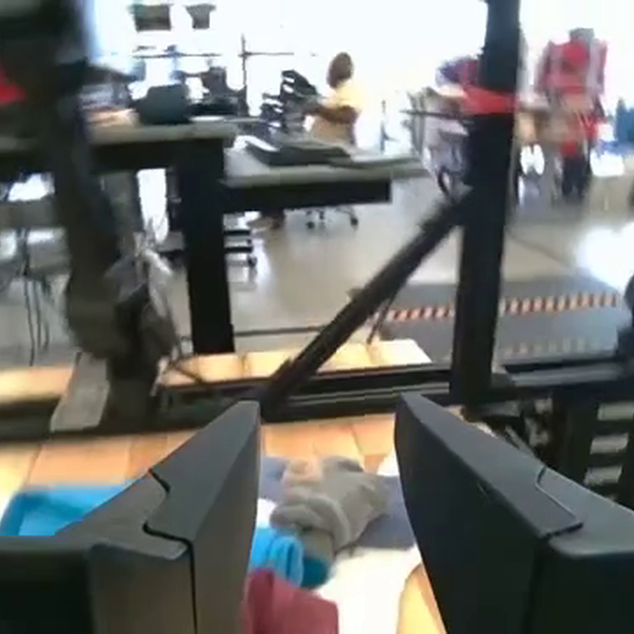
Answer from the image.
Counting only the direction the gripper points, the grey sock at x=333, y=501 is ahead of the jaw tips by 0.227 m.
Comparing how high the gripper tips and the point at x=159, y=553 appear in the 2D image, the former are higher.
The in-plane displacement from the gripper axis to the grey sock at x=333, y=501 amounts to 0.022 m to the right and 0.192 m down.
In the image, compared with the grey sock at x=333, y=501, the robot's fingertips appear higher.
